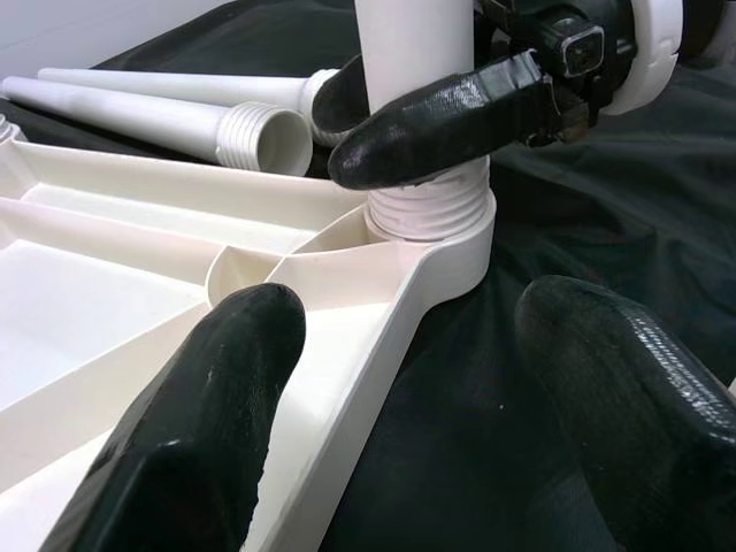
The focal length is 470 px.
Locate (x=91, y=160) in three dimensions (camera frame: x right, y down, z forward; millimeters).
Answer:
(-176, -71, 287)

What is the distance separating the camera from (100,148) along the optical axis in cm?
35.6

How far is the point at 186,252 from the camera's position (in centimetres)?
21.4

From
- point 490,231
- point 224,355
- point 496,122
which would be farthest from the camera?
point 490,231

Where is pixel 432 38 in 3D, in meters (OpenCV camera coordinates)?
(0.018, -0.073, 0.144)

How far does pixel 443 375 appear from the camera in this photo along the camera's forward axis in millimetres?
183

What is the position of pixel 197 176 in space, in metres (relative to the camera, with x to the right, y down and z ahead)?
(-0.097, -0.053, 0.253)

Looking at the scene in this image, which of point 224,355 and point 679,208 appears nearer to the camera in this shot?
point 224,355

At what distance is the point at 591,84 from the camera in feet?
0.456

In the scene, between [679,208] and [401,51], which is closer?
[401,51]

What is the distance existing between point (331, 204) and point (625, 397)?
174 mm

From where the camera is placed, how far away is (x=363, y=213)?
0.649 ft

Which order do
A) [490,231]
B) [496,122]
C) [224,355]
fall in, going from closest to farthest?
[224,355] → [496,122] → [490,231]

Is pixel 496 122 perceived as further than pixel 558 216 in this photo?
No

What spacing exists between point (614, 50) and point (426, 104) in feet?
0.187

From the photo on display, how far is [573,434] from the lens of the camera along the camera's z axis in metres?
0.081

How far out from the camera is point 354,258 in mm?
185

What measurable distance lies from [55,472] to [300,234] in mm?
140

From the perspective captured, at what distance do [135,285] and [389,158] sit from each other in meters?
0.160

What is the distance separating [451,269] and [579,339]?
11.6cm

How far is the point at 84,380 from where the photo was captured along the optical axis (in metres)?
0.159

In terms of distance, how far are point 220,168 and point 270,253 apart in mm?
85

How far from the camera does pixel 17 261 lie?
0.269 m
